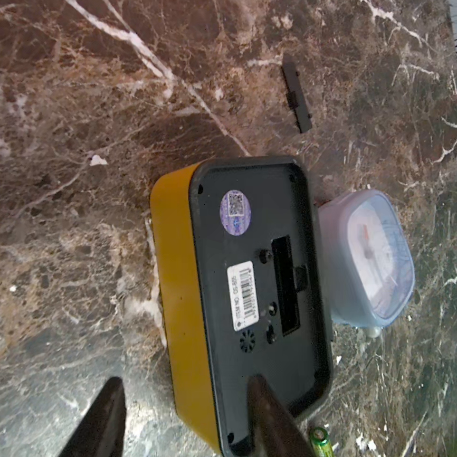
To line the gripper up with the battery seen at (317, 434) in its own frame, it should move 10.5cm to the right and 17.2cm down.
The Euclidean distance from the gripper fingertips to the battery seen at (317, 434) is 22.0cm.
